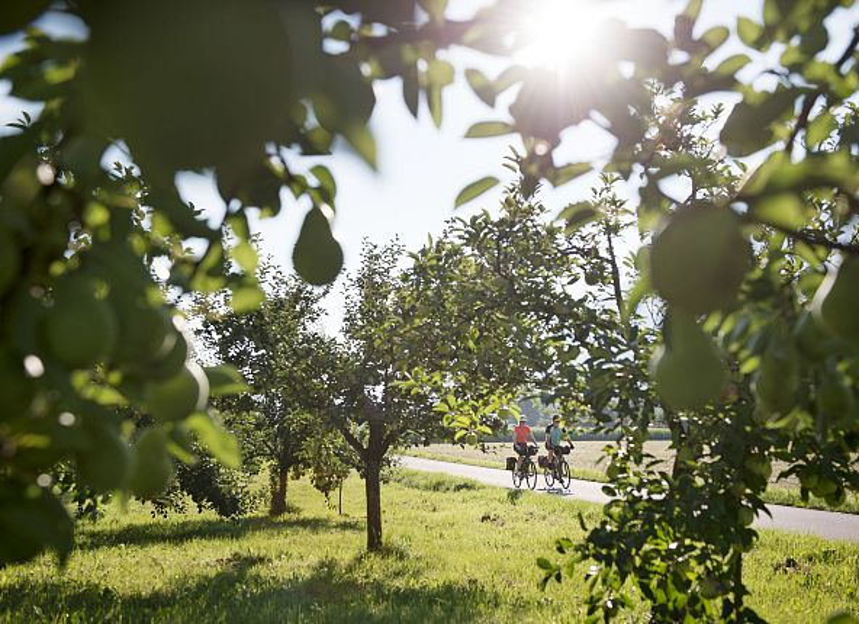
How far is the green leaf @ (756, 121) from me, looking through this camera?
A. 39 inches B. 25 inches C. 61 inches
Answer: B. 25 inches
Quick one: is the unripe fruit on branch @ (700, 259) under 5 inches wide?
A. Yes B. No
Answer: A. Yes
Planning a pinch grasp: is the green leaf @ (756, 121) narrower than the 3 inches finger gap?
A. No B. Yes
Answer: B. Yes
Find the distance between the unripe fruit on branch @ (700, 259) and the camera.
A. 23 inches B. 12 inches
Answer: A. 23 inches
